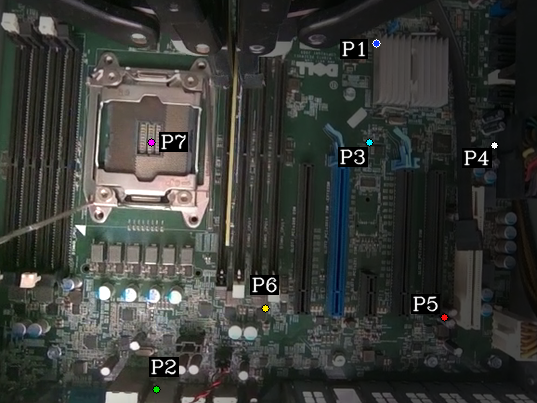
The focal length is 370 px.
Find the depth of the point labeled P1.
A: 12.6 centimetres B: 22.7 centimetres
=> B
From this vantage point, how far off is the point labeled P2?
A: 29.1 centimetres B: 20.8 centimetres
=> B
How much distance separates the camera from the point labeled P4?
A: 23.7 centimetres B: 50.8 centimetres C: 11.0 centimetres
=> A
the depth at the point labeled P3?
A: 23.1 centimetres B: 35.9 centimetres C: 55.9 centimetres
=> A
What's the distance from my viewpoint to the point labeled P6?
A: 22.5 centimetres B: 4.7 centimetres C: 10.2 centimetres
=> A
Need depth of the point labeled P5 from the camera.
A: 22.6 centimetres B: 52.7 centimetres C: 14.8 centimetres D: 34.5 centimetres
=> A
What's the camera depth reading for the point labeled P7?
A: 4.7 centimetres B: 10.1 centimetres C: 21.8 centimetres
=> C
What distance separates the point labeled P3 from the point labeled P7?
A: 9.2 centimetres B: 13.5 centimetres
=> B
